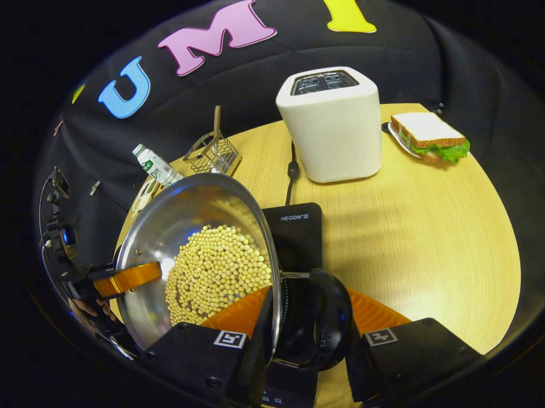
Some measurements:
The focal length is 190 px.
Operator: Could you estimate how far the black induction cooktop at (296, 232) is from the camera in millimetres? No need to be exact.
Robot: That's 196 mm.
Operator: I'm wondering how far the sandwich at (430, 139) is from the white toaster at (330, 124). Use millimetres. No need to be exact.
Robot: Somewhere around 159 mm.
Operator: the white toaster at (330, 124) vs the spot at (176, 196), which is further away
Robot: I think the spot at (176, 196).
Operator: The spot at (318, 78) vs the spot at (322, 136), which is nearer the lens?
Robot: The closer one is the spot at (322, 136).
Operator: I'd like the distance from the camera to the sandwich at (430, 139). Use millimetres. No need to be exact.
Robot: 170 mm from the camera.
Operator: What's the distance between the spot at (355, 113) and the black induction cooktop at (296, 232) in millimetres? No need to be exact.
Robot: It comes to 159 mm.
Operator: Estimate depth: the spot at (410, 256). Use millimetres. No need to be exact.
Robot: It's about 156 mm away.
Operator: Does the spot at (355, 113) appear closer to the camera than the spot at (343, 228) in this picture? Reply YES or NO.
Robot: YES
